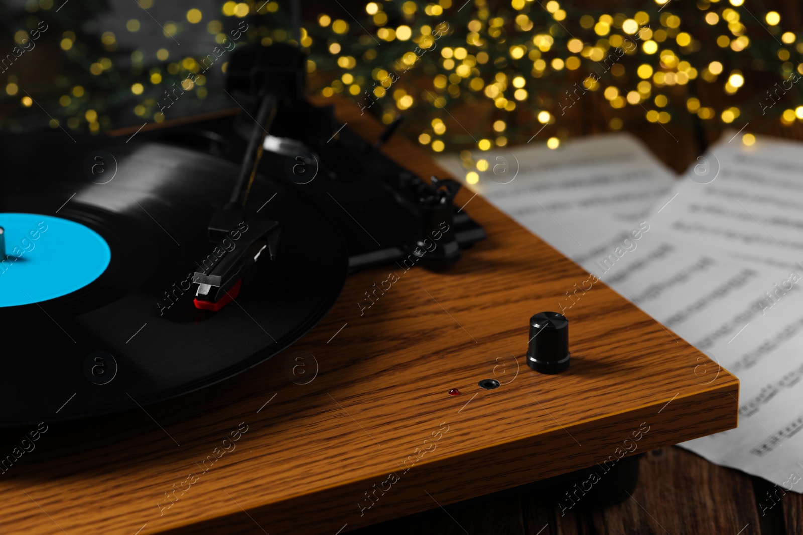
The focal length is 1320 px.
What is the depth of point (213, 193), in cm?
75.4
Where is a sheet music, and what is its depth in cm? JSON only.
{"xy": [569, 183], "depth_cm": 108.5}
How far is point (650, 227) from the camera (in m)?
1.00
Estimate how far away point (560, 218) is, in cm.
101.3
